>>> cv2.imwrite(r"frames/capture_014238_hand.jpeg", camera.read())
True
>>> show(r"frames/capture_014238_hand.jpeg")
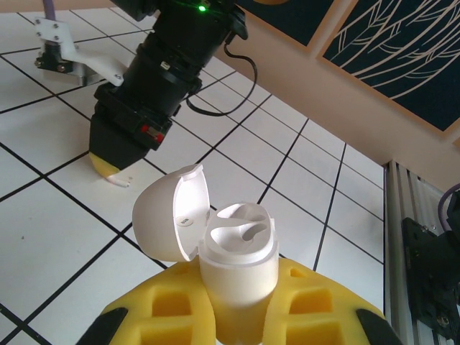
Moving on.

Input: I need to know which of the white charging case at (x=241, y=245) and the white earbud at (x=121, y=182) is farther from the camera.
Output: The white earbud is the more distant one.
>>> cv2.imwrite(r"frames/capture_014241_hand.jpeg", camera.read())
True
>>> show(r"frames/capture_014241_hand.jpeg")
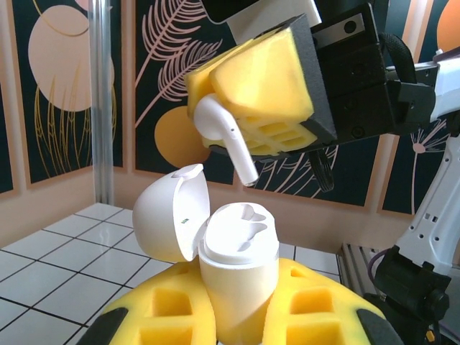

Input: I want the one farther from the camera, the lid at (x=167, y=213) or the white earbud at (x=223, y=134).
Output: The farther one is the white earbud.
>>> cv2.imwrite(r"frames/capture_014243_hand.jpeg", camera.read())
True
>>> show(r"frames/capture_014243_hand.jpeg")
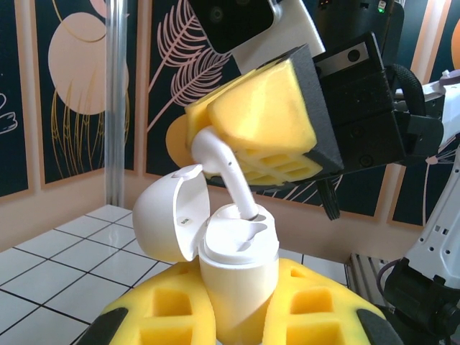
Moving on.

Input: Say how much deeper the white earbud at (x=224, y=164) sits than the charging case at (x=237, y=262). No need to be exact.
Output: Just about 2 cm.
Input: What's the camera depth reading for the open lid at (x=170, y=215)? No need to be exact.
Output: Its depth is about 7 cm.
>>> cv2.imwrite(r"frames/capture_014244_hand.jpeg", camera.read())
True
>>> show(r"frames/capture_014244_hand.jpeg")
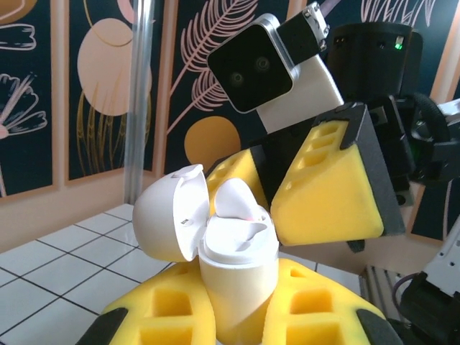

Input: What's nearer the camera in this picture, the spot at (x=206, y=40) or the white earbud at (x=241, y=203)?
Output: The white earbud at (x=241, y=203), it seems.
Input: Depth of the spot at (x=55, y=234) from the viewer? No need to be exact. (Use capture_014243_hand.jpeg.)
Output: It's 67 cm away.
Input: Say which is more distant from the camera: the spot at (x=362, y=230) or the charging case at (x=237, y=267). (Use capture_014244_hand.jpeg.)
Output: The spot at (x=362, y=230), it's more distant.
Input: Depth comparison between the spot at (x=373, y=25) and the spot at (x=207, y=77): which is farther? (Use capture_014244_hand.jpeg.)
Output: The spot at (x=207, y=77), by depth.
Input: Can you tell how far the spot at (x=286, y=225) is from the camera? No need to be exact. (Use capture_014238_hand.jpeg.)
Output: Close to 38 cm.
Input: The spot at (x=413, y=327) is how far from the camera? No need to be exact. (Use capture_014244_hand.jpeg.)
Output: Estimated at 42 cm.
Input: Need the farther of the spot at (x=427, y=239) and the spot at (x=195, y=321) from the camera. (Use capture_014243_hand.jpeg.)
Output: The spot at (x=427, y=239), by depth.
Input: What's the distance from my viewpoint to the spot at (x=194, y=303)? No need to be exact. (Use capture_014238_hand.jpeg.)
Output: About 6 cm.
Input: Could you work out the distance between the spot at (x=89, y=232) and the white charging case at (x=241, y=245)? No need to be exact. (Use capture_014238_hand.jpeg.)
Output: roughly 24 cm
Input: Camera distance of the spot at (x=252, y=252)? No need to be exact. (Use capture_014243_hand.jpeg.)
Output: 7 cm from the camera.
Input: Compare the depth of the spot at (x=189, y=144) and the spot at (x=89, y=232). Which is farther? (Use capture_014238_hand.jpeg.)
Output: The spot at (x=189, y=144) is further.
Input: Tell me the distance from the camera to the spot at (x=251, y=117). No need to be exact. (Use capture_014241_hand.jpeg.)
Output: I'd estimate 10 cm.
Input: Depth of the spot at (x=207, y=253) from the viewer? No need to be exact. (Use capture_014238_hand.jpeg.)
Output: Approximately 7 cm.
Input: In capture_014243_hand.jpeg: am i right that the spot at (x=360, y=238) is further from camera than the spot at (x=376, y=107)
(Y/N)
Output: Y
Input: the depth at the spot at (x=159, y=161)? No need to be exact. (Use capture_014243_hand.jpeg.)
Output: About 86 cm.
